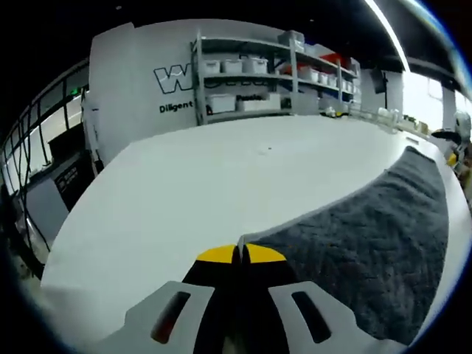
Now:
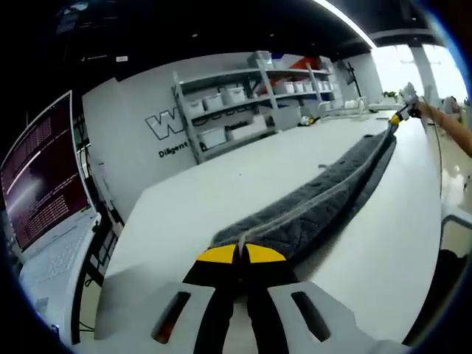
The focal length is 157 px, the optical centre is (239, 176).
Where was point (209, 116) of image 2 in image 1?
[223, 80]
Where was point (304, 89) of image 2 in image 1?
[328, 83]
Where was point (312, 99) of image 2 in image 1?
[331, 95]
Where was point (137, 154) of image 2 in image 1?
[136, 105]
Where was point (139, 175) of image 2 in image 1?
[133, 128]
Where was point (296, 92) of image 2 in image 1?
[319, 82]
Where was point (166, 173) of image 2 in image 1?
[162, 130]
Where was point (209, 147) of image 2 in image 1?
[215, 112]
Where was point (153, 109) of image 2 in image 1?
[165, 61]
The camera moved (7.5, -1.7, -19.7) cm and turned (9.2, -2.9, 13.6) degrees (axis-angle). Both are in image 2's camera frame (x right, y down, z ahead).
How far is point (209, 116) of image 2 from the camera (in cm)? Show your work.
Same point in image 1: (223, 80)
Lens distortion: too large to triangulate
Estimated depth ≈ 267.1 cm
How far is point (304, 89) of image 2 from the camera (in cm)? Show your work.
Same point in image 1: (328, 83)
Lens distortion: too large to triangulate
Estimated depth ≈ 292.8 cm
